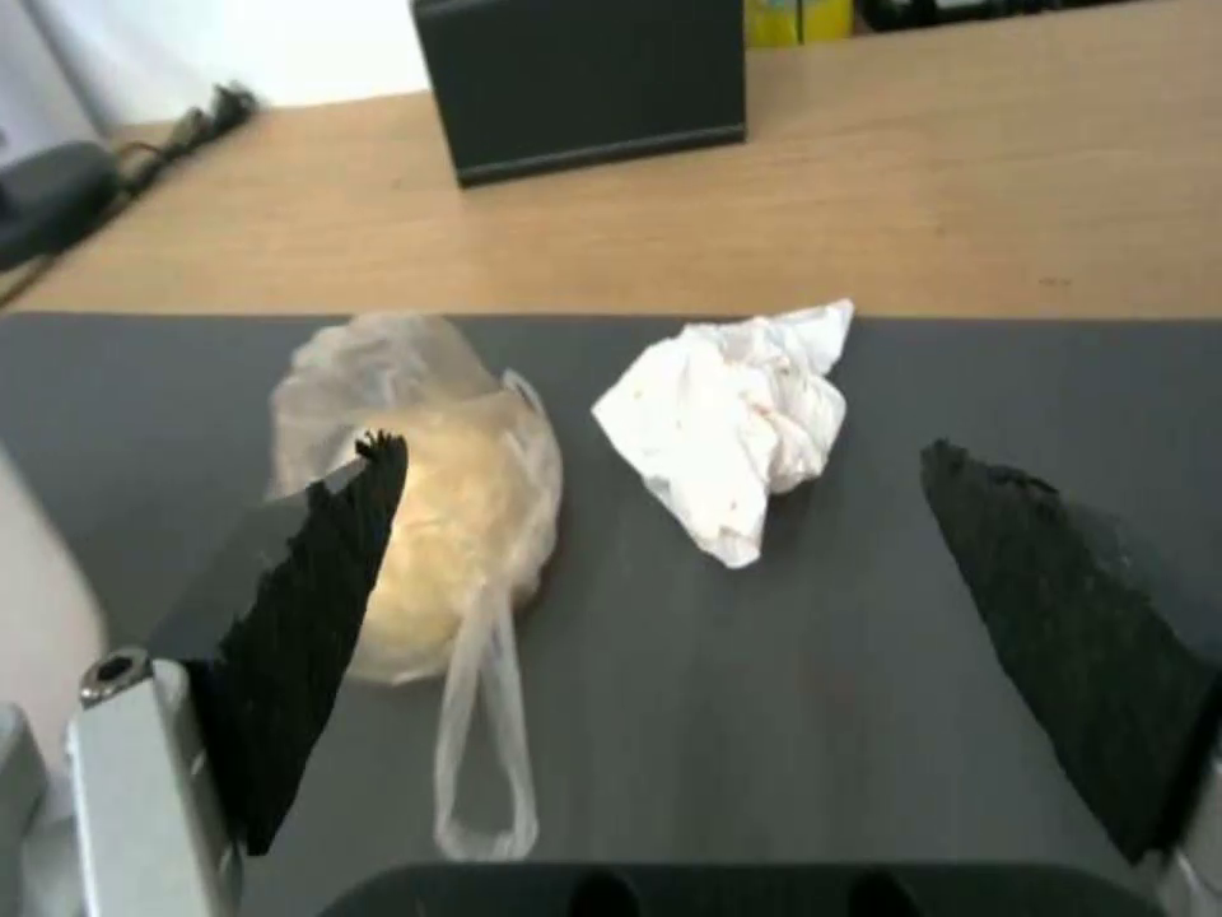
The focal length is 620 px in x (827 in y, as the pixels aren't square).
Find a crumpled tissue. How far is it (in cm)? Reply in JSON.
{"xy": [740, 427], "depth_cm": 21.2}
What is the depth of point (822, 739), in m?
0.181
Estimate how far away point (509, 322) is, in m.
0.319
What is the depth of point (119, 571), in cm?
26.9
